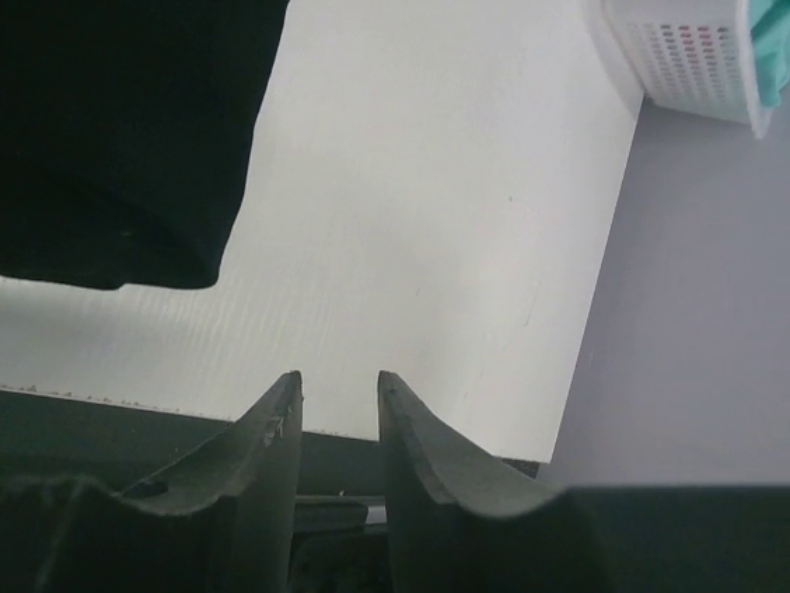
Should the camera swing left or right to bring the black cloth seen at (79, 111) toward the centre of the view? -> left
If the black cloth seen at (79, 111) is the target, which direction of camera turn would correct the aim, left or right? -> left
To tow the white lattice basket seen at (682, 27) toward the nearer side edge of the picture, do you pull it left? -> no
